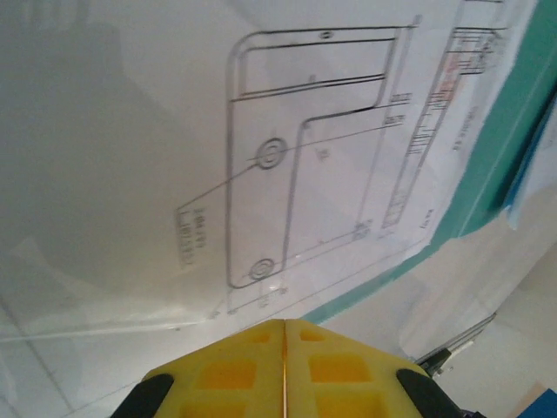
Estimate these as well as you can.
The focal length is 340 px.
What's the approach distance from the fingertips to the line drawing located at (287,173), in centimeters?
1.8 cm along the approach axis.

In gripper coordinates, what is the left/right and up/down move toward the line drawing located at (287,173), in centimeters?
Shift 0.1 cm right and 4.0 cm up.

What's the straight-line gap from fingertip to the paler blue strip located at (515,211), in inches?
I'd put it at 9.0 in.

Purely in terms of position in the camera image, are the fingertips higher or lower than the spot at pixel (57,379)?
The fingertips are higher in the camera image.

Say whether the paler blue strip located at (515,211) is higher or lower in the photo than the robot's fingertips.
In the photo, the paler blue strip located at (515,211) appears higher than the robot's fingertips.

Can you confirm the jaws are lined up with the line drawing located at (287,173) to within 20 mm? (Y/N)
N

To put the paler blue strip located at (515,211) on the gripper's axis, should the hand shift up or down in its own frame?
It's down in the gripper's frame.

